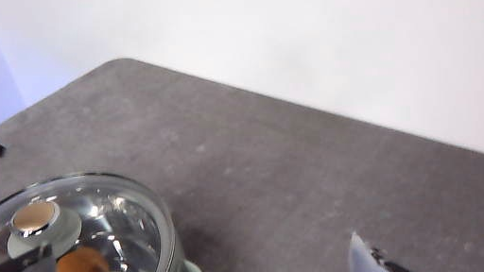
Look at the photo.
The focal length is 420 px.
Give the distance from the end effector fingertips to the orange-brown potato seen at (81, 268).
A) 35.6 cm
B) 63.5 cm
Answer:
A
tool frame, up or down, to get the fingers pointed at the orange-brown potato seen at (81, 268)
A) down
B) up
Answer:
A
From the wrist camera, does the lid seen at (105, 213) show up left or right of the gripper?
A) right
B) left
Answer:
B
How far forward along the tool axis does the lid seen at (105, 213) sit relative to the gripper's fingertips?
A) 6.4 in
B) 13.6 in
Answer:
B
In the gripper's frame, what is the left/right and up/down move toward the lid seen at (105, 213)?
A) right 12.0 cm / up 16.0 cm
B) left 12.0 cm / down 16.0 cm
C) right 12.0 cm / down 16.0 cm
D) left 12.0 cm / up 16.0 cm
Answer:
B
